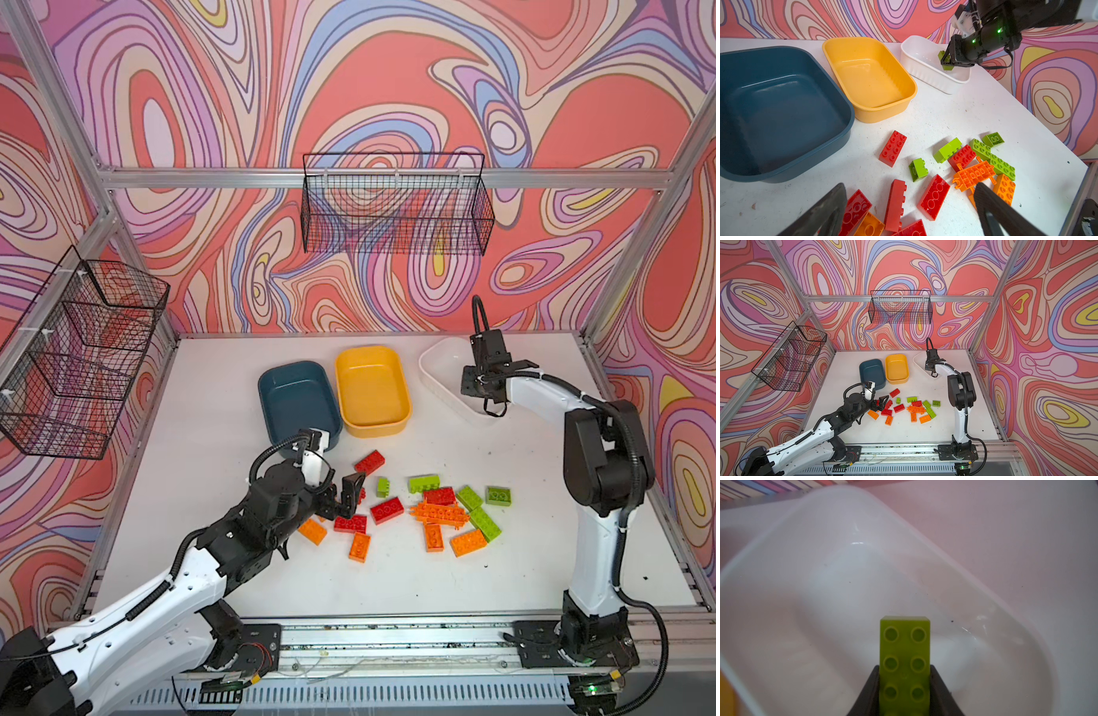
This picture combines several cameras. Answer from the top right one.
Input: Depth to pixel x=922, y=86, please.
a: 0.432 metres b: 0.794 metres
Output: a: 0.432 metres
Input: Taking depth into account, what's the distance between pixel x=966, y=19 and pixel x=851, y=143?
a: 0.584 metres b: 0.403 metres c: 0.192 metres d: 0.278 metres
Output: b: 0.403 metres
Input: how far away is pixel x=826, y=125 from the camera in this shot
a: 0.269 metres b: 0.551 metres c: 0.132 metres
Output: a: 0.269 metres
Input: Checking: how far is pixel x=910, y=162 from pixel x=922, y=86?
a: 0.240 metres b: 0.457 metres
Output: a: 0.240 metres
